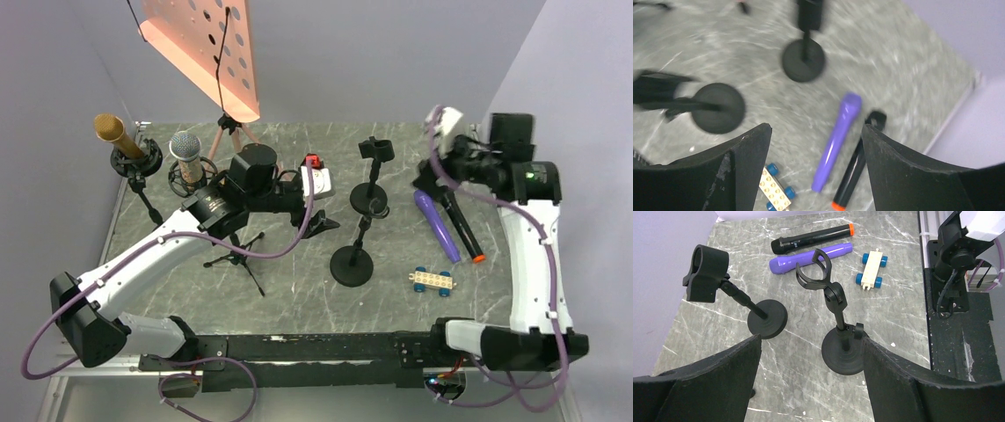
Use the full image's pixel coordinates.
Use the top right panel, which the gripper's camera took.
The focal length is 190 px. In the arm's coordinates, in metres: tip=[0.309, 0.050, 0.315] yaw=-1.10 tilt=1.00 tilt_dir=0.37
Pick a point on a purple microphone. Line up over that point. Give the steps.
Purple microphone: at (837, 138)
Where the gripper would land: (800, 129)
Offset right in the picture ≈ 0.080 m
Offset up in the picture ≈ -0.022 m
Picture right, in the arm's axes = (cos(yaw), sin(yaw)) = (cos(-1.10), sin(-1.10)) = (0.454, -0.891)
Picture up, in the arm's axes = (-sin(yaw), cos(yaw)) = (0.891, 0.454)
Move = offset right * picture right + offset up * picture up = 0.080 * (0.454, -0.891) + (-0.022) * (0.891, 0.454) = (0.017, -0.081) m
Target = tip + move = (0.309, 0.050) + (0.017, -0.081) = (0.326, -0.031) m
Length of the move = sqrt(0.017^2 + (-0.081)^2) = 0.083 m
Lined up before moving (within 0.02 m)? 0.083 >= 0.02, so no
